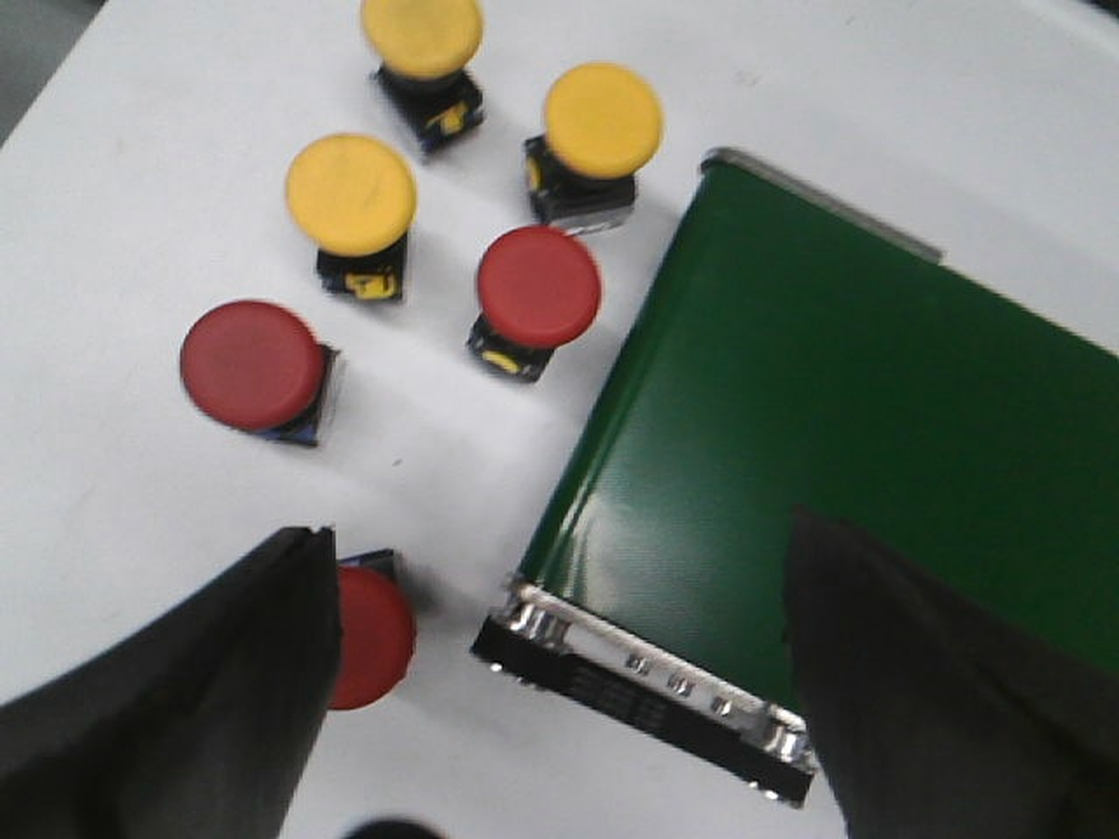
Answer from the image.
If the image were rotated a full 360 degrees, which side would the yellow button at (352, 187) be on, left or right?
Left
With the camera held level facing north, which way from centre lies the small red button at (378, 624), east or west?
West
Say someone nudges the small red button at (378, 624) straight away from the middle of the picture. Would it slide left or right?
Left
